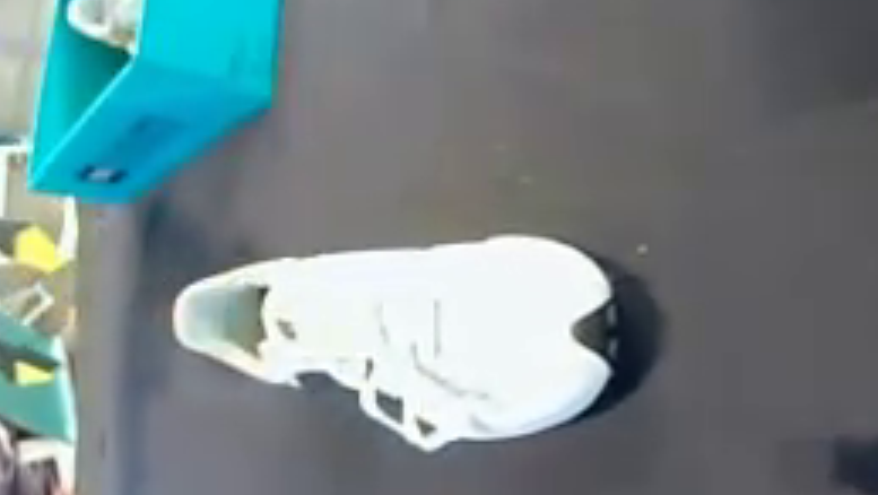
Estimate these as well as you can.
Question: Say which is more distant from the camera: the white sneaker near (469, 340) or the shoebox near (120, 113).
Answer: the shoebox

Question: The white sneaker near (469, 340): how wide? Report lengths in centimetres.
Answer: 9.7 centimetres

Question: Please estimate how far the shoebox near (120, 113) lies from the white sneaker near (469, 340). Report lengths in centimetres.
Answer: 44.3 centimetres

